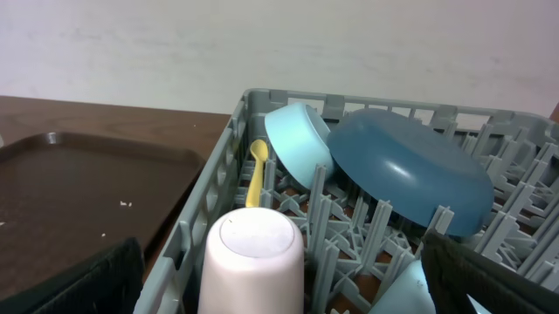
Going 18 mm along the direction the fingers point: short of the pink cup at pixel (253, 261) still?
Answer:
yes
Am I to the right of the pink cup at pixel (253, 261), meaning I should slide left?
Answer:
yes
